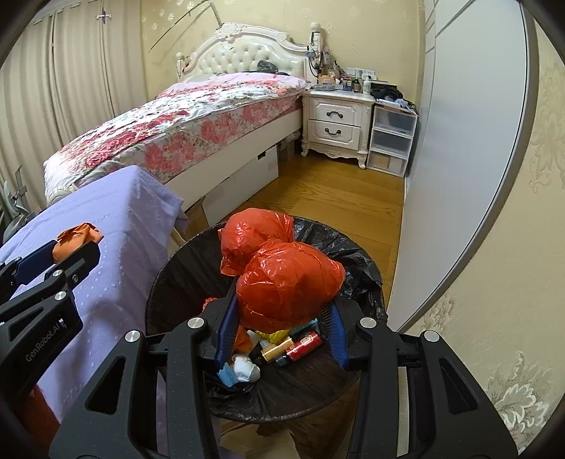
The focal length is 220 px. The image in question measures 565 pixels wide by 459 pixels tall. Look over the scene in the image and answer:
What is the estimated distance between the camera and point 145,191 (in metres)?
0.32

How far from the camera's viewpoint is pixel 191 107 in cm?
77.4

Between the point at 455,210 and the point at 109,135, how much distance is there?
4.113 feet

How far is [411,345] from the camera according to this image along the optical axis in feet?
0.21

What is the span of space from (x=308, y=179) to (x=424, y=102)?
38.81 inches

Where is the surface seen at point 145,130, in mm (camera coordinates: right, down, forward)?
(-500, -355, 615)

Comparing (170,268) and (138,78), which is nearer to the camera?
(170,268)

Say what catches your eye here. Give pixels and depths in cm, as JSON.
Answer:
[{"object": "red plastic bag", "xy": [286, 282], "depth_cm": 8.5}]

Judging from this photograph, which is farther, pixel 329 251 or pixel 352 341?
pixel 329 251

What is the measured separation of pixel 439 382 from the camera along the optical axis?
0.04 metres

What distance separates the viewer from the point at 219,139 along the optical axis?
0.90 metres

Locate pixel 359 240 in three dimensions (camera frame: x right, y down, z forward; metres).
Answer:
(0.378, 0.063, 1.036)

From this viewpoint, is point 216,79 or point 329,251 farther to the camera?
point 216,79

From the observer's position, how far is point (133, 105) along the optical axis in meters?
2.11

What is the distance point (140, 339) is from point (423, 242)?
67.9cm

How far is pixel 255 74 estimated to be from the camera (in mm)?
1395

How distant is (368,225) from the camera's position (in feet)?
3.65

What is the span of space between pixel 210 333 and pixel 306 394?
0.514ft
